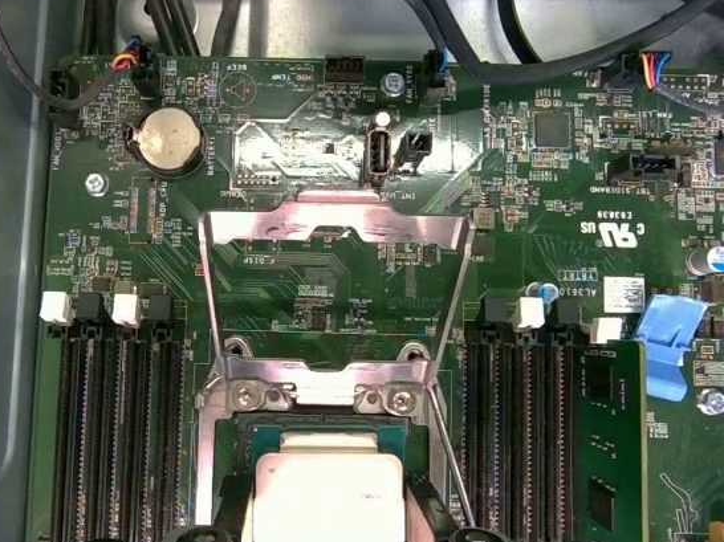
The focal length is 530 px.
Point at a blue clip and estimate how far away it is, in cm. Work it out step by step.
Pixel: (666, 329)
Edge pixels: (652, 395), (677, 296)
Apparent size = sqrt((677 - 652)^2 + (395 - 296)^2) = 102 px
Physical size ≈ 3.0 cm
Depth = focal length * physical size / apparent size = 530 * 3.0 / 102 = 15.6 cm
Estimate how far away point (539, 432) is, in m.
0.157
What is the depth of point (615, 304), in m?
0.164
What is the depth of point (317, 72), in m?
0.171
